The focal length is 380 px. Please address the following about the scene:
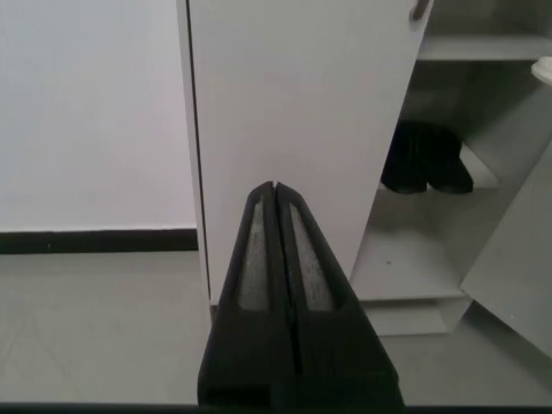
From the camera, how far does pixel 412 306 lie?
0.786 meters

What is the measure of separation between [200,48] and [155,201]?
49.4 centimetres

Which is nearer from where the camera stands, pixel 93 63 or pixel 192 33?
pixel 192 33

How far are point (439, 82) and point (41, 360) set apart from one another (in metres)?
0.878

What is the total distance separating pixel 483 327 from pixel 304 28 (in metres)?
0.717

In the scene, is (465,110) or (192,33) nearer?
(192,33)

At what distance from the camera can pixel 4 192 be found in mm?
721

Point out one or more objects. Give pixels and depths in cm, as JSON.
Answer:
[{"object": "floor", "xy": [50, 334], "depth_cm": 68.9}]

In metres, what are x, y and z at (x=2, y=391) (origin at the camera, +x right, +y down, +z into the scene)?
(-0.470, 0.318, 0.601)

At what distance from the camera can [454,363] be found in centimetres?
73.0

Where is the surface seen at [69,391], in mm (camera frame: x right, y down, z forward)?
(-355, 318, 611)

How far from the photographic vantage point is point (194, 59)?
34.8 cm

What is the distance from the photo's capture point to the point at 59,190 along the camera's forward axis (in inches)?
28.87

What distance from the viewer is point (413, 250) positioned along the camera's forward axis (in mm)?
754

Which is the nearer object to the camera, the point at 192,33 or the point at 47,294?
the point at 192,33

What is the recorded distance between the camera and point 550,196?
0.525 meters

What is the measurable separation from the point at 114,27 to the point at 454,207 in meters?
0.664

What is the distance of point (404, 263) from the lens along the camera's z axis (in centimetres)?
72.6
